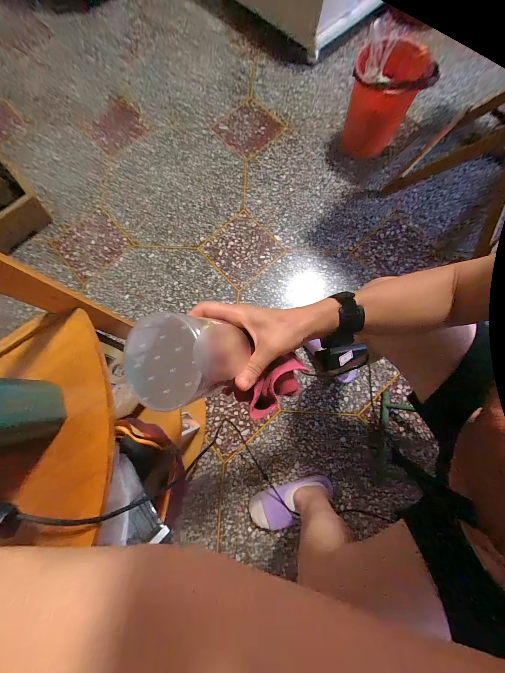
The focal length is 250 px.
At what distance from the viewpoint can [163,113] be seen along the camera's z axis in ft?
3.50

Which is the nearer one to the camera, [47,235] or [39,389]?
[39,389]

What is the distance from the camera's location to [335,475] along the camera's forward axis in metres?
0.79

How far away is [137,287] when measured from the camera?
96.7 centimetres

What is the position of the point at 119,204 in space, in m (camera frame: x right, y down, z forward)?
(-0.564, -0.559, 1.047)

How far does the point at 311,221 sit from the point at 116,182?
2.755ft

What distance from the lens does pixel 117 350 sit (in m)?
0.41

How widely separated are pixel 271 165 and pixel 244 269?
0.49 meters

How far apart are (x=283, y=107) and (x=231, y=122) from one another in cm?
22.7

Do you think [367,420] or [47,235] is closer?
[367,420]

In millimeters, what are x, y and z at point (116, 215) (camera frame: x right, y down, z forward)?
(-570, -507, 1036)

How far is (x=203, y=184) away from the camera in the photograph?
1.04 metres

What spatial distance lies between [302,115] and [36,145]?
1.18 metres

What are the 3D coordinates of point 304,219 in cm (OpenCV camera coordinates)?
(20.9, -46.8, 98.6)

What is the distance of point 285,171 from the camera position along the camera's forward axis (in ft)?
3.44

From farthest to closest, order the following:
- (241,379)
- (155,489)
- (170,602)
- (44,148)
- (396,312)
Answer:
(44,148) → (155,489) → (396,312) → (241,379) → (170,602)

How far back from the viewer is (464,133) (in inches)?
38.01

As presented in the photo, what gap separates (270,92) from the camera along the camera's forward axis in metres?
1.04

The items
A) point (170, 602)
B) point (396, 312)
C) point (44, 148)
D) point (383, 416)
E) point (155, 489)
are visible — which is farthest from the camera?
point (44, 148)

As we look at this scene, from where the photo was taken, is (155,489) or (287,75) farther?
(287,75)

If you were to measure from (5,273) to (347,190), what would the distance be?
44.85 inches

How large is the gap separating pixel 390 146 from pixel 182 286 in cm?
104.4

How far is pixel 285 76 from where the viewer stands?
1013mm
